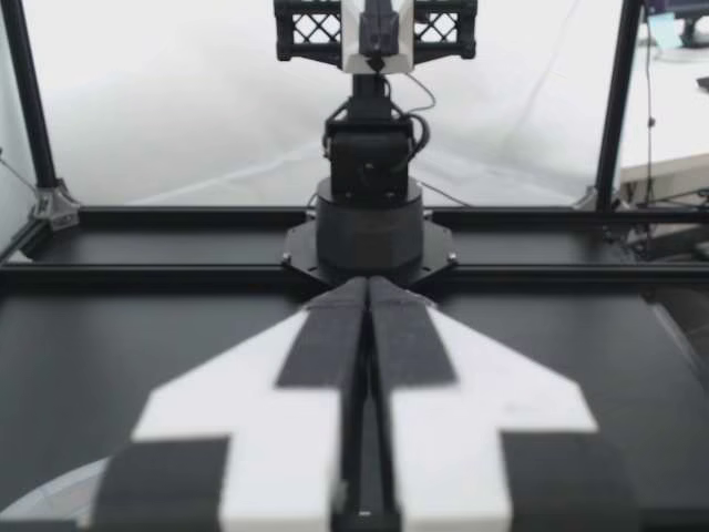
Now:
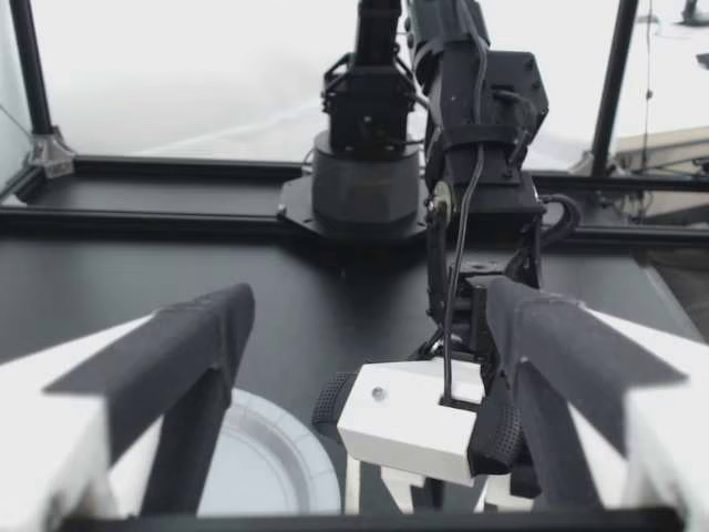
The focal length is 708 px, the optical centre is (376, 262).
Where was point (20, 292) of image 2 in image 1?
[26, 352]
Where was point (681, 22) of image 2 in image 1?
[680, 46]
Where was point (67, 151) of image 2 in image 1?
[71, 202]
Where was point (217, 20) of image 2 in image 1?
[218, 68]
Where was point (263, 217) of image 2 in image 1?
[268, 266]
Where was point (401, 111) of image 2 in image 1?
[401, 156]
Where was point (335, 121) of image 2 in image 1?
[335, 168]
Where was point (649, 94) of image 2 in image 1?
[651, 122]
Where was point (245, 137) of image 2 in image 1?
[248, 181]
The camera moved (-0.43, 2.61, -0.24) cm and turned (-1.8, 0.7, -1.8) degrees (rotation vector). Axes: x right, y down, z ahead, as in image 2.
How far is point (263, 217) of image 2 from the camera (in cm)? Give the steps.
In image 1: (268, 266)
Lens distortion: small
Corrected for the turn = (268, 266) rotated by (1.8, -0.7, 1.8) degrees = (259, 240)
Parallax in y = 240 - 217 = 23 px
Pixels from centre = 240 - 262 = -22 px
Depth = (focal length * move down - pixels from centre * move ahead) / parallax = (708 * 2.61 - (-22) * (-0.24)) / 23 = (1847.88 - 5.28) / 23 = 1842.6 / 23 = 80.1 cm
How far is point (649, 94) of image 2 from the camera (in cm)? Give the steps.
In image 1: (651, 122)
Lens distortion: small
Corrected for the turn = (651, 122) rotated by (1.8, -0.7, 1.8) degrees = (647, 108)
Parallax in y = 108 - 94 = 14 px
Pixels from centre = 108 - 262 = -154 px
Depth = (focal length * move down - pixels from centre * move ahead) / parallax = (708 * 2.61 - (-154) * (-0.24)) / 14 = (1847.88 - 36.96) / 14 = 1810.92 / 14 = 129.4 cm
